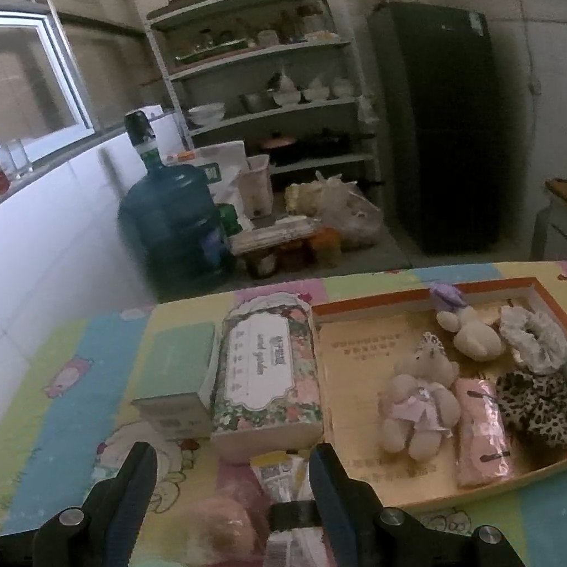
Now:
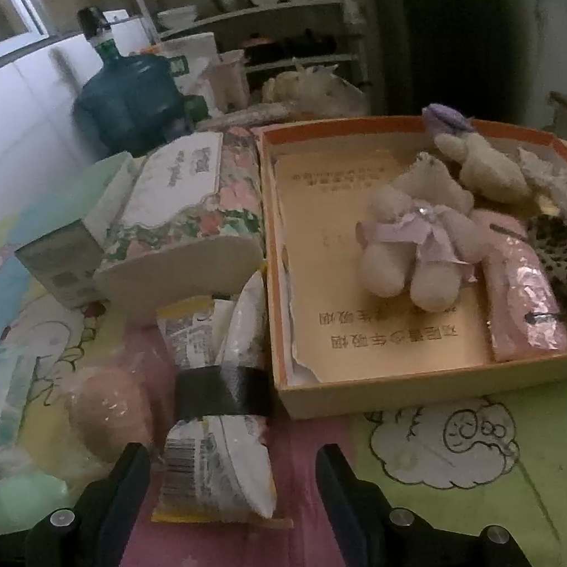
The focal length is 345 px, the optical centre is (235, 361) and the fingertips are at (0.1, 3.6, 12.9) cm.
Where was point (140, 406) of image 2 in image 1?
[249, 523]
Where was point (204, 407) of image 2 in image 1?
[290, 523]
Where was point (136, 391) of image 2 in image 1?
[245, 514]
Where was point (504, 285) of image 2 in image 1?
[470, 437]
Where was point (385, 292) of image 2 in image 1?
[393, 450]
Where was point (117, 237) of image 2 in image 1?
[226, 411]
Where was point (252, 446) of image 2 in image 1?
[318, 543]
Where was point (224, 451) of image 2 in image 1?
[305, 547]
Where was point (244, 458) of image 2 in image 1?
[315, 550]
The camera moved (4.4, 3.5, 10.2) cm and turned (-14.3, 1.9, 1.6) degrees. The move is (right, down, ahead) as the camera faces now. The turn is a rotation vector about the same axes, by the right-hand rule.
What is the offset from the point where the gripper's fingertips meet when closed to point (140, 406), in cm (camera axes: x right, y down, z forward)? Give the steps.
Same point in image 1: (249, 523)
Lens distortion: significant, but it mostly cancels in the depth
With the camera's turn undone = (249, 523) rotated by (14.3, -1.9, -1.6) degrees = (240, 427)
Parallax in x = 240 - 140 = 100 px
Pixels from centre = 240 - 235 = 5 px
Depth = (focal length * move right - pixels from centre * move ahead) / parallax = (345 * 4.4 - 5 * 10.2) / 100 = (1518 - 51) / 100 = 1467 / 100 = 14.7 cm
Right of the camera: about -4.2 cm
Down from the camera: about 2.0 cm
Offset = (right, down, depth) - fingertips = (-4.2, 2.0, 14.7) - (0.1, 3.6, 12.9) = (-4.3, -1.6, 1.8) cm
Between the fingers? no
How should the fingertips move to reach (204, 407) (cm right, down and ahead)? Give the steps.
Same point in image 1: (290, 523)
Lens distortion: too large to triangulate
Estimated depth: about 13.1 cm
Right of the camera = (x - centre x) * depth / focal length = (204 - 235) * 13.1 / 345 = -1.2 cm
Down from the camera = (y - centre y) * depth / focal length = (407 - 361) * 13.1 / 345 = 1.7 cm
Offset = (right, down, depth) - fingertips = (-1.2, 1.7, 13.1) - (0.1, 3.6, 12.9) = (-1.3, -1.9, 0.2) cm
Between the fingers? maybe
